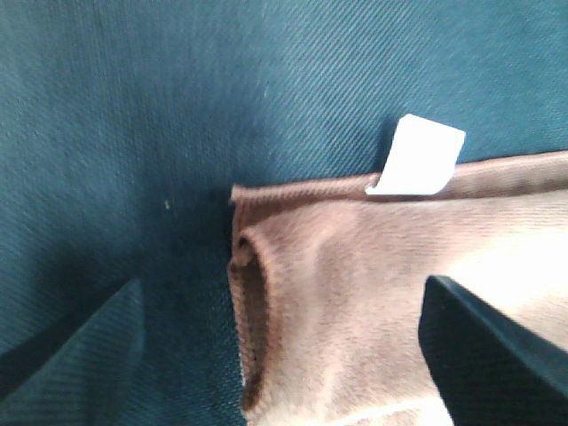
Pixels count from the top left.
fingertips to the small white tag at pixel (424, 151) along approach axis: 2.6 in
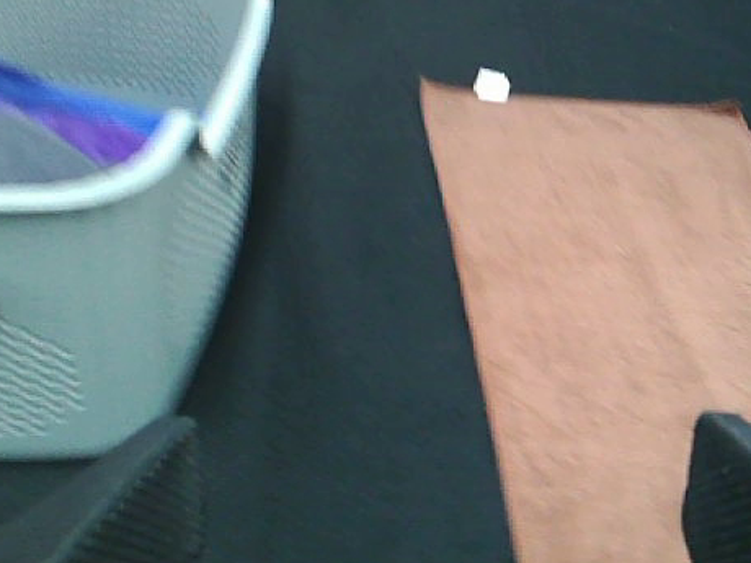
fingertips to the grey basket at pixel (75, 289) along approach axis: 8.4 in
